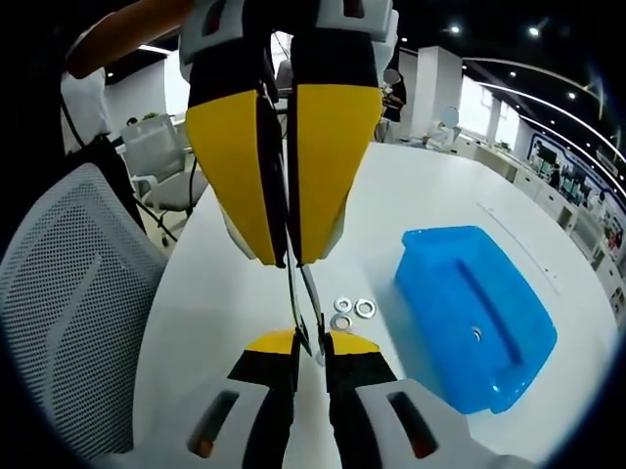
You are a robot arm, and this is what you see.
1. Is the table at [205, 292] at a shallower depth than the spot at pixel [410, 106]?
Yes.
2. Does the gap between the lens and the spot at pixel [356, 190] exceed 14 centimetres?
Yes.
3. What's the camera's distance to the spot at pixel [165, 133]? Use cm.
106.9 centimetres.
